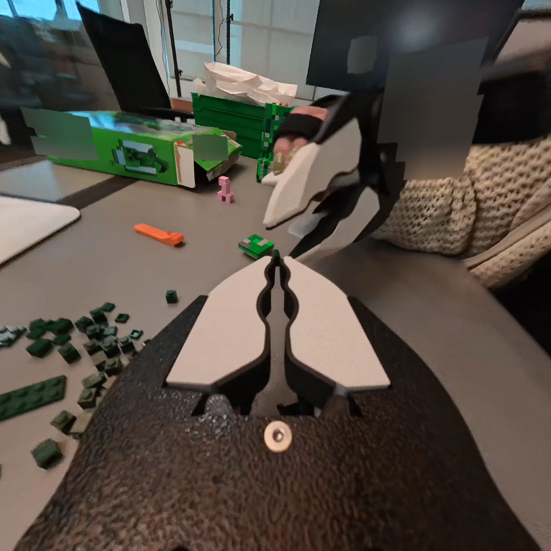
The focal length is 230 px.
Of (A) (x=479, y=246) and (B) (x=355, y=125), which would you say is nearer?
(B) (x=355, y=125)

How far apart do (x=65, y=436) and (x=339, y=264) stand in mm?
287

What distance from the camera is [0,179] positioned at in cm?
36.9

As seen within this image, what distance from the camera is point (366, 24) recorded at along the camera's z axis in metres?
2.08

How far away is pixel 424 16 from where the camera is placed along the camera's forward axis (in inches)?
79.34

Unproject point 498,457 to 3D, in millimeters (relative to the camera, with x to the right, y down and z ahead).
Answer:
(145, 119, 150)

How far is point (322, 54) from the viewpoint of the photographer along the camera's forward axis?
223.1 cm

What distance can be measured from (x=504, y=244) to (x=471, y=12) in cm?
310.3

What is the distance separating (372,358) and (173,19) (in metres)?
4.96

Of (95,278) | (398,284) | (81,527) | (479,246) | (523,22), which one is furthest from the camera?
(523,22)

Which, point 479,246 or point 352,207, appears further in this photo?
point 479,246

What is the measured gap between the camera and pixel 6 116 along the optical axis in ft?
7.60

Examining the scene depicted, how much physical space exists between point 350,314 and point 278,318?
0.449 feet

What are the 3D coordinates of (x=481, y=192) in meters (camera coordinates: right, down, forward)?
(0.267, -0.108, 0.299)

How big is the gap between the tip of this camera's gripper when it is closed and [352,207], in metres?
0.07

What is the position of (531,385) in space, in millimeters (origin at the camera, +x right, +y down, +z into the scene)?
(218, 93, 197)

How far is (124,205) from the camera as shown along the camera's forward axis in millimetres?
354

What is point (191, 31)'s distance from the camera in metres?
3.27

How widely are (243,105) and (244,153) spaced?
0.374 ft

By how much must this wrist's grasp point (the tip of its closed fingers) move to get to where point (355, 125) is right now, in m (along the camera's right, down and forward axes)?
(0.052, -0.088, 0.006)

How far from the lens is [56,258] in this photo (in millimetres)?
245

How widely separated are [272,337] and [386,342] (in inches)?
5.37

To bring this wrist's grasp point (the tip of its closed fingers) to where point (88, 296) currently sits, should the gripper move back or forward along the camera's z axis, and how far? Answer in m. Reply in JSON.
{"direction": "forward", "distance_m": 0.067}

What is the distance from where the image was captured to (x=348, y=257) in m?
0.32

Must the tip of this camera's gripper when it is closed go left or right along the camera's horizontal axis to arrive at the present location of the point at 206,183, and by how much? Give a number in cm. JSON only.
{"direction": "left", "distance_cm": 14.2}

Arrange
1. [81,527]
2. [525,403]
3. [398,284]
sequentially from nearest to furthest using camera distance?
[81,527] < [525,403] < [398,284]

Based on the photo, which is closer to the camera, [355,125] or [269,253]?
[355,125]
